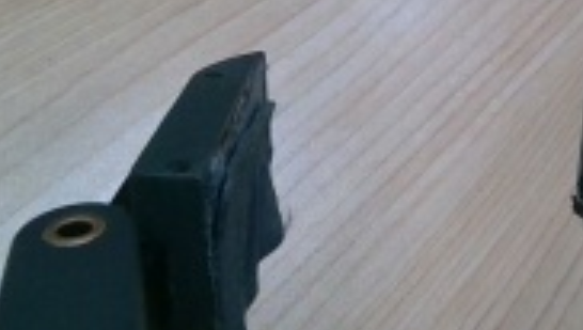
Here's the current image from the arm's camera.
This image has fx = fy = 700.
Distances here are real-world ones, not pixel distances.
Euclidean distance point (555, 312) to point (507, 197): 1.2 in
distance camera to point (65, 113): 6.5 in
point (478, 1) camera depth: 7.9 in
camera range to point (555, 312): 6.5 in
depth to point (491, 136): 7.2 in
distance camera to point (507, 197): 7.0 in
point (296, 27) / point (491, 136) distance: 2.4 in
